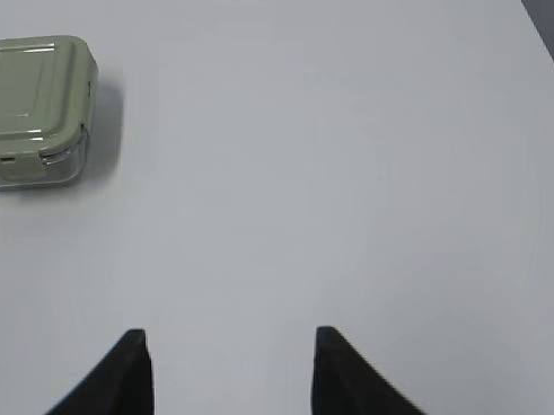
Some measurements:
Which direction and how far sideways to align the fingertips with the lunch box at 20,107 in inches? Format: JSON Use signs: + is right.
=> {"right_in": -5.9}
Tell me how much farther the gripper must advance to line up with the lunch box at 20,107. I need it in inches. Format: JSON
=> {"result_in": 12.9}
